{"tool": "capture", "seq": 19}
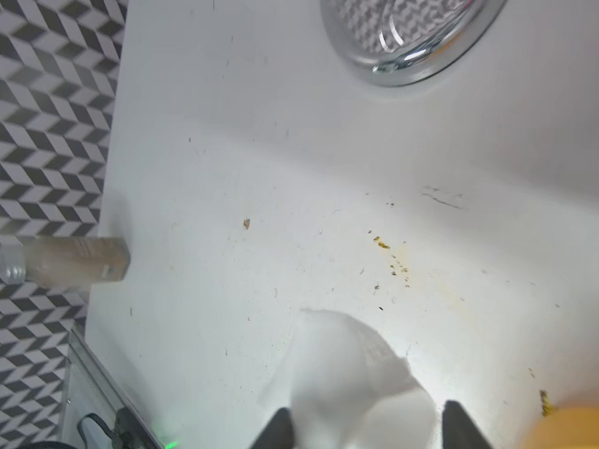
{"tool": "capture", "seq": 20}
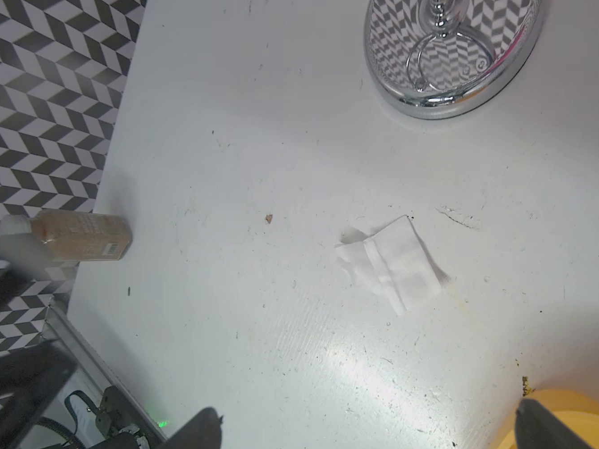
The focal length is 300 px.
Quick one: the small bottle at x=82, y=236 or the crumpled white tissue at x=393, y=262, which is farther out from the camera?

small bottle

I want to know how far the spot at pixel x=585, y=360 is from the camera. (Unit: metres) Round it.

0.18

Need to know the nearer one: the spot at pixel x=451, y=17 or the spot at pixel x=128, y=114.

spot at pixel x=451, y=17

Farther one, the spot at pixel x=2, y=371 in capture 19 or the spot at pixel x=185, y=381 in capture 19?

spot at pixel x=2, y=371 in capture 19

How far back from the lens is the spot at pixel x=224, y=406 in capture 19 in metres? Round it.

0.33

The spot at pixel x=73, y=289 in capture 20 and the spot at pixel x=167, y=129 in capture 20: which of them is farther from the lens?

spot at pixel x=73, y=289 in capture 20

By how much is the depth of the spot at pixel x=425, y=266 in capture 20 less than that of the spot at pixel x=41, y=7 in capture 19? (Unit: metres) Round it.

0.23

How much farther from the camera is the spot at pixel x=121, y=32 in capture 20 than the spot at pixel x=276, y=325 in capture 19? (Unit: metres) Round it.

0.24

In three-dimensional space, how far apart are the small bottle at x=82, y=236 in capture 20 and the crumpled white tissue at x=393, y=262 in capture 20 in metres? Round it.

0.41

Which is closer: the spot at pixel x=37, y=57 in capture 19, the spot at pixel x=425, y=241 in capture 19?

spot at pixel x=425, y=241 in capture 19

